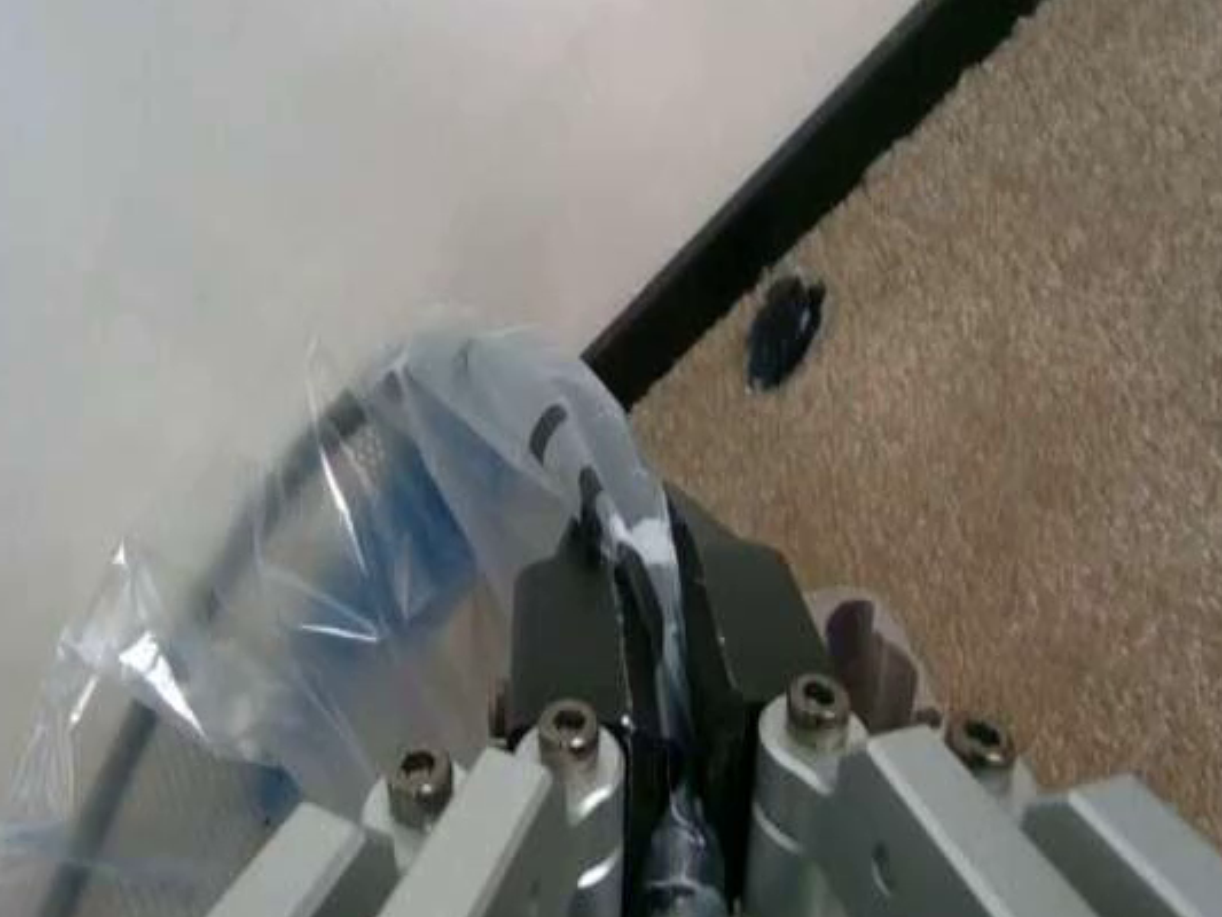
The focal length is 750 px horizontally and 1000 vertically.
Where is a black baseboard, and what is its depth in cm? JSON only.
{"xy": [789, 207], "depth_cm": 44.5}
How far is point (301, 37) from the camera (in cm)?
35.0
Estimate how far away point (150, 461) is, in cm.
46.9
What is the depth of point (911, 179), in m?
0.424
